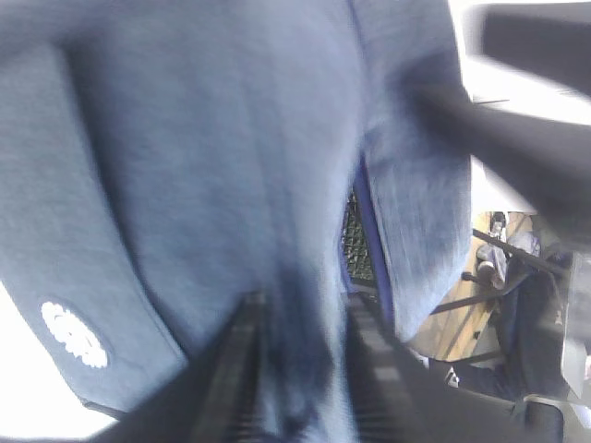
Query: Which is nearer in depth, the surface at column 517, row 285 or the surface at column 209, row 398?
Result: surface at column 209, row 398
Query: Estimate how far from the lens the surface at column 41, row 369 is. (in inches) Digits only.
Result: 9.7
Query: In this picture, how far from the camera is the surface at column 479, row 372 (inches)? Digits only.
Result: 78.3
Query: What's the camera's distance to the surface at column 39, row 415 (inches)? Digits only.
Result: 9.7
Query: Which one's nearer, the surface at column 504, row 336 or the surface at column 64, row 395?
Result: surface at column 64, row 395
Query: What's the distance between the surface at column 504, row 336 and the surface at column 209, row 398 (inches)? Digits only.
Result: 84.3
